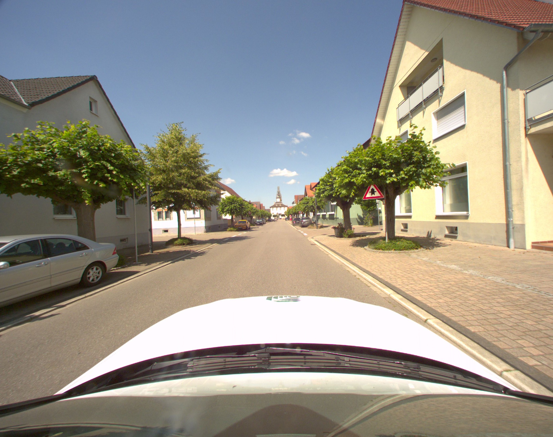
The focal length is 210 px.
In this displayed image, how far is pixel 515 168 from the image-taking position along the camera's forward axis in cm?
676

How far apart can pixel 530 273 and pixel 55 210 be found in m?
16.3

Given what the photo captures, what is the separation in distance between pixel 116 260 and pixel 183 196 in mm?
8087

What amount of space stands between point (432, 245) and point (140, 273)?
429 inches

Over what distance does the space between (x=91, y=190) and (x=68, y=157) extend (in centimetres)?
126

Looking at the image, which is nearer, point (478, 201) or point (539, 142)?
point (539, 142)

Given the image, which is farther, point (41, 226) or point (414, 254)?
point (41, 226)

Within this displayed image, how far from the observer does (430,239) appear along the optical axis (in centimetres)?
1011

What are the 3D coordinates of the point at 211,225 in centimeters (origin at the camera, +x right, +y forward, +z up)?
(-1011, 3034, -120)

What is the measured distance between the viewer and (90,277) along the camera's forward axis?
5.34 meters

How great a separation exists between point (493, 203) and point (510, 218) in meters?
0.84

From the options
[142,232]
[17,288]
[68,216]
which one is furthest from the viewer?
[142,232]

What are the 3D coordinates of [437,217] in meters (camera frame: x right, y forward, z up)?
(7.76, 10.23, -0.03)

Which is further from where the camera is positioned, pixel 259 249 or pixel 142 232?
pixel 142 232

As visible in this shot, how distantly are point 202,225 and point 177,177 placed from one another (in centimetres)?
1574

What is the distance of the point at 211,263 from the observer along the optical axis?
7.50 meters

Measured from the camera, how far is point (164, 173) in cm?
1249

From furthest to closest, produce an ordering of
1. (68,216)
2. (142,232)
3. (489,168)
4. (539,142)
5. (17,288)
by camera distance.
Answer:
(142,232)
(68,216)
(489,168)
(539,142)
(17,288)

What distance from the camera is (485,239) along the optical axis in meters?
7.86

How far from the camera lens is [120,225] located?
12969 millimetres

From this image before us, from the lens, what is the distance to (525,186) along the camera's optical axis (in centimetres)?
662

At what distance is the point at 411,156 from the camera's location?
7.06 m

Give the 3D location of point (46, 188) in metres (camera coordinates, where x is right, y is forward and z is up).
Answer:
(-7.18, 6.35, 0.86)
